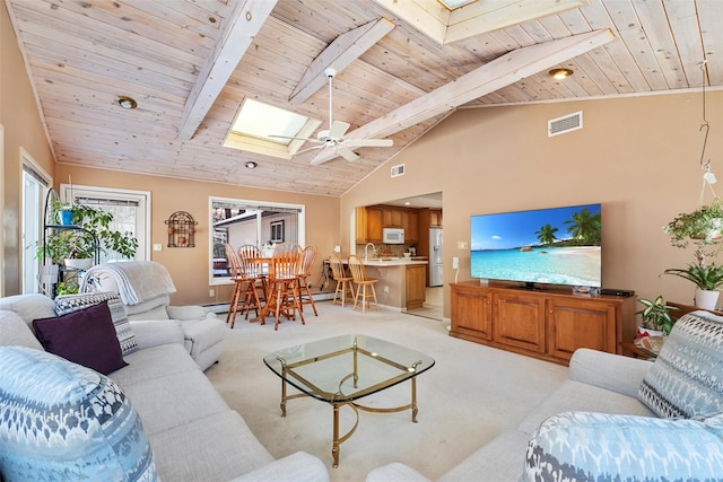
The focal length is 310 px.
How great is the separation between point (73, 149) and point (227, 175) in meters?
1.91

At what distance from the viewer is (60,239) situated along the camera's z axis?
104 inches

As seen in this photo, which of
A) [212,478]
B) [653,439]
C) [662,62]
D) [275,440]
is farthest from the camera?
[662,62]

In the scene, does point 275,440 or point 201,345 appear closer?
point 275,440

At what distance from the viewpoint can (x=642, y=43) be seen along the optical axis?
2254 mm

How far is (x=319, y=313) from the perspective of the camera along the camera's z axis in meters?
5.33

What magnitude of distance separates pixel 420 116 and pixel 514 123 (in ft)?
3.83

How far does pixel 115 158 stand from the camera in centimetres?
433

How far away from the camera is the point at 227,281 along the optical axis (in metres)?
5.57

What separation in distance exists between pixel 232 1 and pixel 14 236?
2.42 m

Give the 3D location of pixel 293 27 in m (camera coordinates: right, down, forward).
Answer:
(-0.61, -1.90, 2.79)

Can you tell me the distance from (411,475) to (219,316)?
4888 mm

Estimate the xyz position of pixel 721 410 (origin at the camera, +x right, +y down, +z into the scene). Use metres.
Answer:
(1.10, 0.52, 0.96)

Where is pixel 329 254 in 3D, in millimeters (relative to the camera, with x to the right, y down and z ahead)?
(-696, 293, 6793)

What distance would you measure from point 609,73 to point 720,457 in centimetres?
338

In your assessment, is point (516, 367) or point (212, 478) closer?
point (212, 478)

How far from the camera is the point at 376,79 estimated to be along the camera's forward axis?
11.7 feet

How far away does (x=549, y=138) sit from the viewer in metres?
3.63

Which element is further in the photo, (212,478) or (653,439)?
(212,478)

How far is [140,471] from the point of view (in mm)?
595

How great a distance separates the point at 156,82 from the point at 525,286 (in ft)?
14.7

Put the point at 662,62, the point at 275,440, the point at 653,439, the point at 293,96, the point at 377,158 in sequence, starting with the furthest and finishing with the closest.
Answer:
the point at 377,158 > the point at 293,96 > the point at 662,62 > the point at 275,440 > the point at 653,439

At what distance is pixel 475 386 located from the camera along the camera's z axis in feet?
8.50
